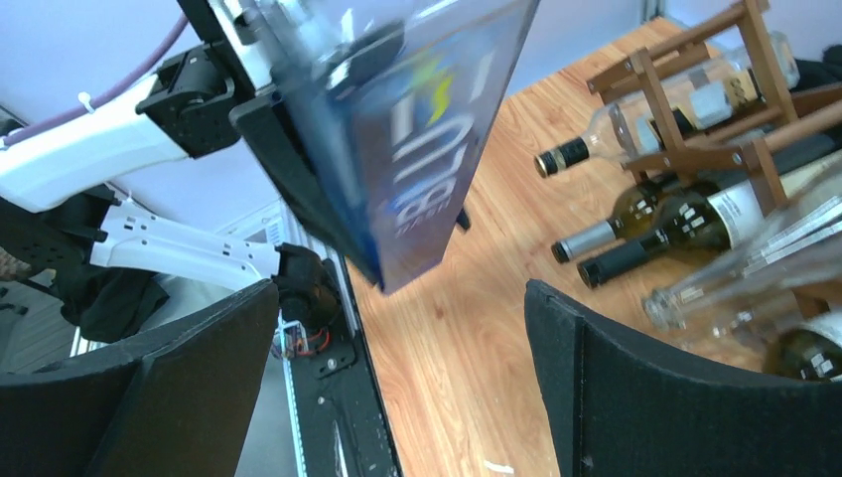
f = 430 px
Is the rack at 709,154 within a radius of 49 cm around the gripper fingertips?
yes
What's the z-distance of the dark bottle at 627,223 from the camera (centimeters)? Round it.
48
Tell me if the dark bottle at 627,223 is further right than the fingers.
yes
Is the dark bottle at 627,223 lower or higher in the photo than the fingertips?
higher
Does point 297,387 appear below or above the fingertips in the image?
below
